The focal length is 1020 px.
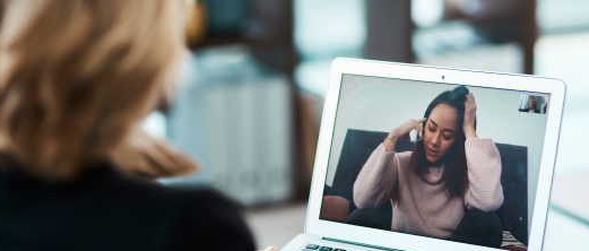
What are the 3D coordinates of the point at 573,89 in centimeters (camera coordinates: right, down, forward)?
(120, -15, 441)

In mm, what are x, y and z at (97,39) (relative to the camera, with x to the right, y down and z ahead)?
(-182, -80, 947)

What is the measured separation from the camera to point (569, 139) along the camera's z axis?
4.09m

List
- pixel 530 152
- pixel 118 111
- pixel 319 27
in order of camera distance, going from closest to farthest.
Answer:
pixel 118 111
pixel 530 152
pixel 319 27

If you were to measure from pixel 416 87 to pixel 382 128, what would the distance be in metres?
0.08

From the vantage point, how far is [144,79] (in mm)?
969

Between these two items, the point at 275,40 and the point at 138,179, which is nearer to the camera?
the point at 138,179

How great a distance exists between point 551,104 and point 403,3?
1903 millimetres

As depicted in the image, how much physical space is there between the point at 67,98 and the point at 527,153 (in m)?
0.72

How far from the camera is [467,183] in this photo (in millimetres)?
1426

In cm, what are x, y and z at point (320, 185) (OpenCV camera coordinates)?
(4, 9, 151)

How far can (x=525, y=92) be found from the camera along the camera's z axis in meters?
1.44

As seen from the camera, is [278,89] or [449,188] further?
[278,89]

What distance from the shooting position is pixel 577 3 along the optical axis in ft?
14.5

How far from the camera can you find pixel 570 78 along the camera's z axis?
174 inches

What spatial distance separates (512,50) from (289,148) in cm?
87

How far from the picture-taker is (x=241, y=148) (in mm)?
3321

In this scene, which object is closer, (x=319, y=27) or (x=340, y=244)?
(x=340, y=244)

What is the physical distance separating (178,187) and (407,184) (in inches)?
20.1

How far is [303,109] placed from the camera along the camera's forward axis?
333cm

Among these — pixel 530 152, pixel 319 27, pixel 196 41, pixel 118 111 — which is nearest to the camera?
pixel 118 111

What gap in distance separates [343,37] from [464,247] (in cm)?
239

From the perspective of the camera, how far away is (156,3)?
98 centimetres
